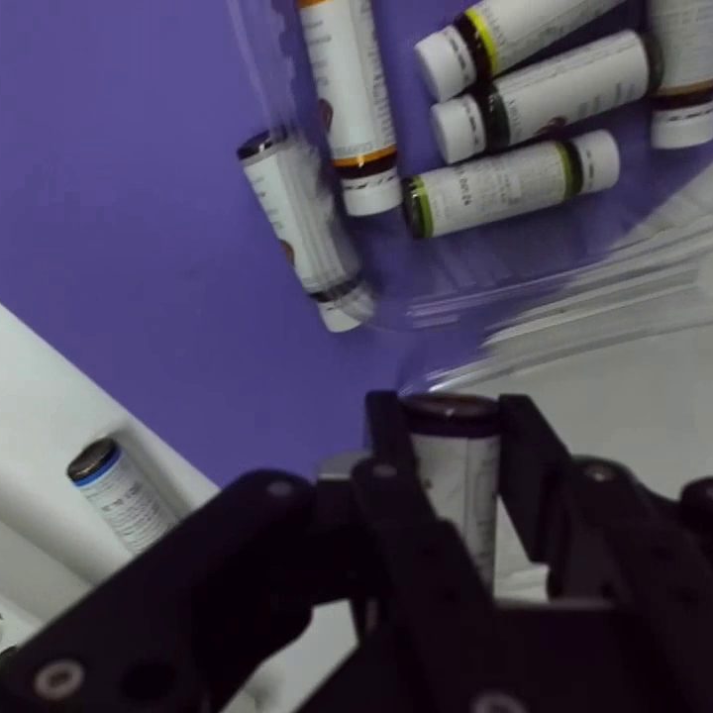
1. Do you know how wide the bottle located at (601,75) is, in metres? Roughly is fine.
0.02 metres
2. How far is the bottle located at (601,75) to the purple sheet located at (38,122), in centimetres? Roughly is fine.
20 centimetres
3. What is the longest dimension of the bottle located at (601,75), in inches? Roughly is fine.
3 inches
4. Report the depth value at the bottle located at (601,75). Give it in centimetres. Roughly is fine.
25 centimetres
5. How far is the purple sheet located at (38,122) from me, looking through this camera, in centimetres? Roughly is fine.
26 centimetres
